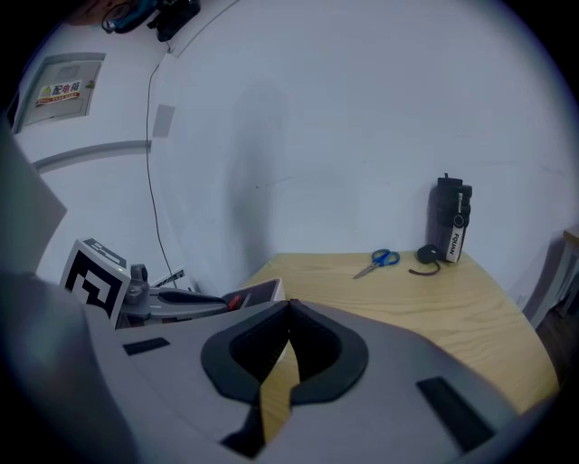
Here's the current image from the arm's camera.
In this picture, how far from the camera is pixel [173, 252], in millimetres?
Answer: 647 mm
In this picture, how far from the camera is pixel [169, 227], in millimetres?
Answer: 637 mm
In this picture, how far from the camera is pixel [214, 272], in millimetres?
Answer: 733 mm
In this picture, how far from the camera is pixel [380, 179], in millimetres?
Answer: 288 mm
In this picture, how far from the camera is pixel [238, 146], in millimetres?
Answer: 403 mm
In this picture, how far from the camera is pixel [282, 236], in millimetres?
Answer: 458 mm
